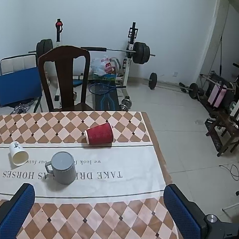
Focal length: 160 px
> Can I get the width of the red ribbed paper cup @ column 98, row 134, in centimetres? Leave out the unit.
7.4
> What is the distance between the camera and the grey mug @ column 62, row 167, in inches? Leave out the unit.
18.9
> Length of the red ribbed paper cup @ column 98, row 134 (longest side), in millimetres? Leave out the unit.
110
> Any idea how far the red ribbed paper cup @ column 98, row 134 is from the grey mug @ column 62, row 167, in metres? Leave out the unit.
0.218
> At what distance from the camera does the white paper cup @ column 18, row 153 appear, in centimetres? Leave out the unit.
54.8
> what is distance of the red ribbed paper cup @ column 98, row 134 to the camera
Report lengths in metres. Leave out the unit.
0.628
